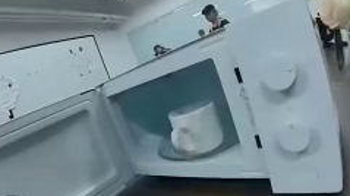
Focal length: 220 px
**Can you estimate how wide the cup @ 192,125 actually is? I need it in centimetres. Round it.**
10

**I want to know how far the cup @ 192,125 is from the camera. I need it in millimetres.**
407

